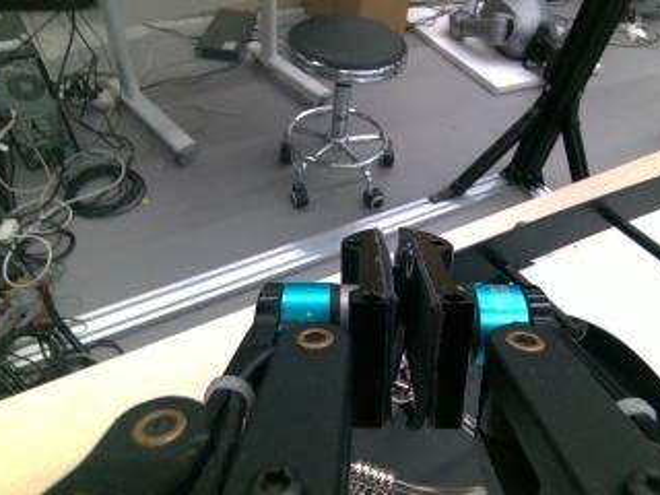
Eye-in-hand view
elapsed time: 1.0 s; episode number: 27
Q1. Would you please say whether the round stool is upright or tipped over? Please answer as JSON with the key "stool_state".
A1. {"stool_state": "upright"}

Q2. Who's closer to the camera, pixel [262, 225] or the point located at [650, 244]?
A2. The point located at [650, 244].

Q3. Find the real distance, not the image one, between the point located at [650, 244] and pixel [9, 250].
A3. 1.37 m.

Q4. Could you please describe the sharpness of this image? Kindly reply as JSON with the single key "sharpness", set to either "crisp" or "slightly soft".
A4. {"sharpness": "slightly soft"}

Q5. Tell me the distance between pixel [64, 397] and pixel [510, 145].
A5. 1.34 m.

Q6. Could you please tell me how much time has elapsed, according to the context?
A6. The elapsed time is 1.0 s.

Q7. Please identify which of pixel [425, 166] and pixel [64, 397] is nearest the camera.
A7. Pixel [64, 397].

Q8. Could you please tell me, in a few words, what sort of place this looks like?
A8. A cluttered lab or workshop

